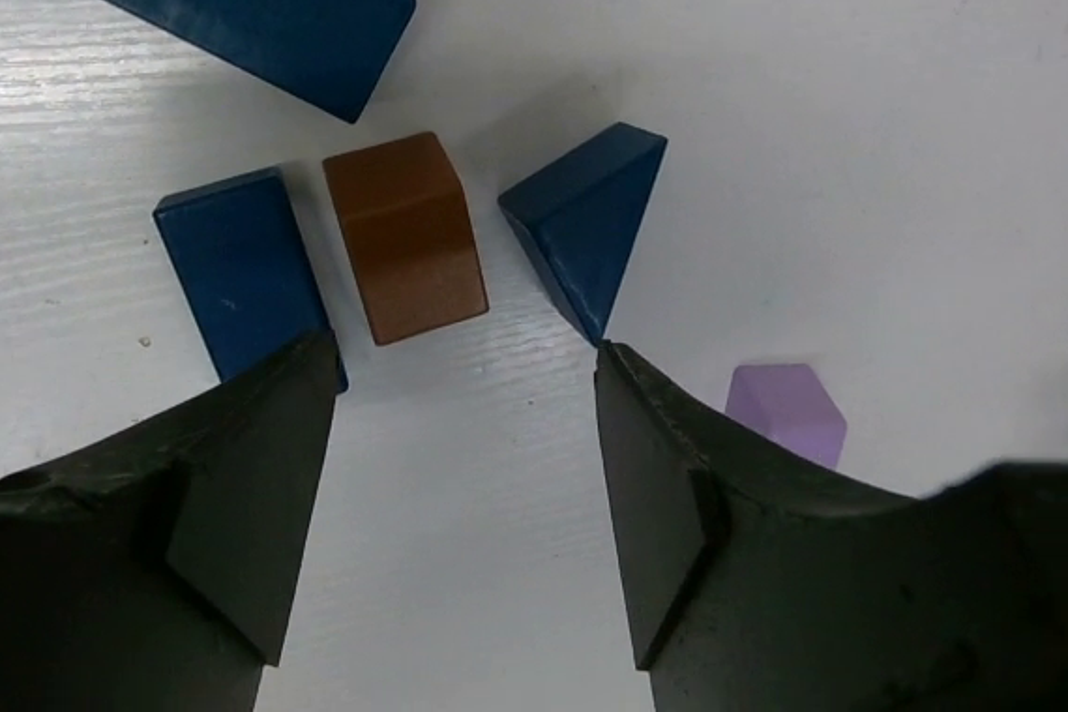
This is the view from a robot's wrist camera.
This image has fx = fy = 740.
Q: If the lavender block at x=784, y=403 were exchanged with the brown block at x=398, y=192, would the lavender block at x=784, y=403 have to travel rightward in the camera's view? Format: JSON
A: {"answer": "no"}
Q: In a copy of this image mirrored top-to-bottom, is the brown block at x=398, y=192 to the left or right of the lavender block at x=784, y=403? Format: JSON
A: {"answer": "left"}
